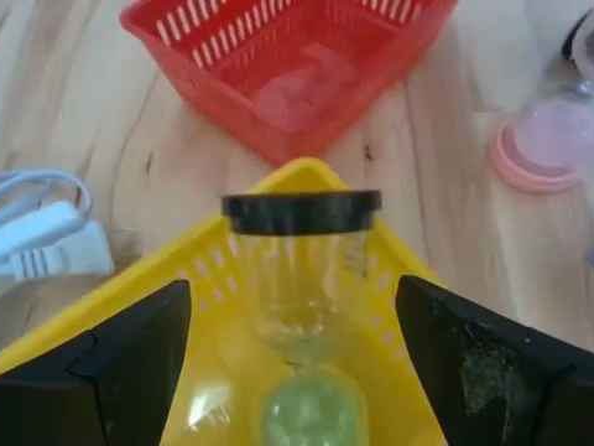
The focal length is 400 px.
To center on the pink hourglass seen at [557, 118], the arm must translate right.
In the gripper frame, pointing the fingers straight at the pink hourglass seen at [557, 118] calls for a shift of 4.8 in to the right and 1.6 in up.
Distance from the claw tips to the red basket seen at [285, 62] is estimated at 7.0 in.
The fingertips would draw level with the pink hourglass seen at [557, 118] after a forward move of 3.4 in.
